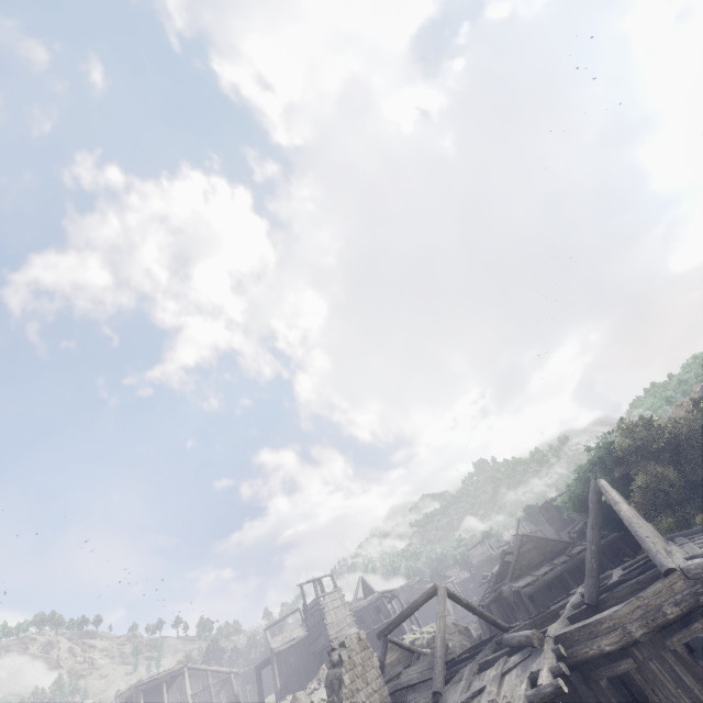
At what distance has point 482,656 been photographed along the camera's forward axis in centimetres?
1580

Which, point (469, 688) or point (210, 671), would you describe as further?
point (210, 671)

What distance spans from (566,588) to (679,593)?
30.9 metres

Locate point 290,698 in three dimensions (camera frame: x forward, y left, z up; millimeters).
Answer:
(27109, 4702, -26728)

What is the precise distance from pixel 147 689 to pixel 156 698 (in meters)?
2.47

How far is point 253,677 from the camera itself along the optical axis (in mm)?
77875

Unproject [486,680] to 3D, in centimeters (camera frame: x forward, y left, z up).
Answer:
(1140, -436, -1067)

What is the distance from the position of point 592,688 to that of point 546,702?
8.10 feet

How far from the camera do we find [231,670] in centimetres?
4381

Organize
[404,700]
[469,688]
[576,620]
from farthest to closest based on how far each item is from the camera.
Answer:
1. [404,700]
2. [576,620]
3. [469,688]

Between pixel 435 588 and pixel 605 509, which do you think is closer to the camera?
pixel 435 588

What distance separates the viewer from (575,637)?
11062mm

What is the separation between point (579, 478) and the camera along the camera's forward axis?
1839 inches

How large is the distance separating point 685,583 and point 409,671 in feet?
37.1

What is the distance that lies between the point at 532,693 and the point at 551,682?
65cm

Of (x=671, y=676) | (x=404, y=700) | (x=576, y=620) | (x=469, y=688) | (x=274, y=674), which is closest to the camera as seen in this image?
(x=671, y=676)

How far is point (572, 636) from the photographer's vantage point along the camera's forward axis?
11.1 meters

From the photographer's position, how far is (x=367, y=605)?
4475 cm

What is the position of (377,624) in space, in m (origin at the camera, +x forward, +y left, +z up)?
(43.44, -3.19, -33.73)

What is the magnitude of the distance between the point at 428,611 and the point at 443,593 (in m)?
70.5

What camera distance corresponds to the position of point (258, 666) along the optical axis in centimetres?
4309

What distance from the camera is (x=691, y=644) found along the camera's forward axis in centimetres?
1439

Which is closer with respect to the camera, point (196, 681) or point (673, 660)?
point (673, 660)
